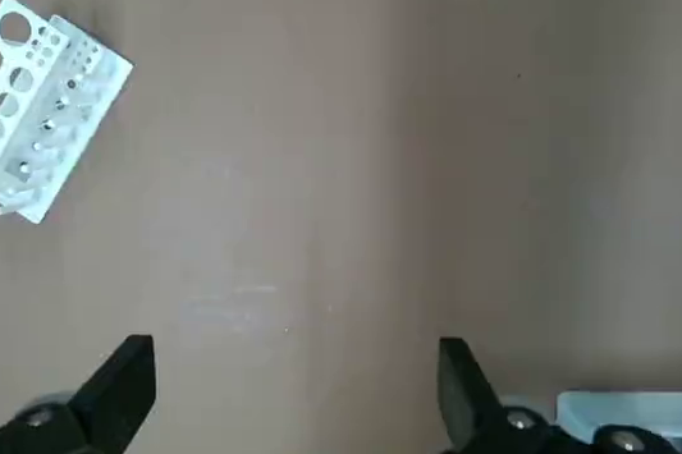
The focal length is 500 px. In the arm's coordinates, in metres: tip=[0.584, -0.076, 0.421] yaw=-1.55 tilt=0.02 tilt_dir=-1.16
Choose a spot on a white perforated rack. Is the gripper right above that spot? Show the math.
White perforated rack: at (35, 88)
Spot straight below the gripper: (318, 185)
Offset right in the picture ≈ -0.263 m
Offset up in the picture ≈ 0.104 m
Picture right, in the arm's axes = (cos(yaw), sin(yaw)) = (cos(-1.55), sin(-1.55)) = (0.021, -1.000)
Picture up, in the arm's axes = (-sin(yaw), cos(yaw)) = (1.000, 0.021)
Move = offset right * picture right + offset up * picture up = -0.263 * (0.021, -1.000) + 0.104 * (1.000, 0.021) = (0.098, 0.265) m
Goal = tip + move = (0.584, -0.076) + (0.098, 0.265) = (0.682, 0.189) m
Distance to move = sqrt(0.098^2 + 0.265^2) = 0.283 m
Lined up (within 0.02 m)? 0.283 >= 0.02, so no
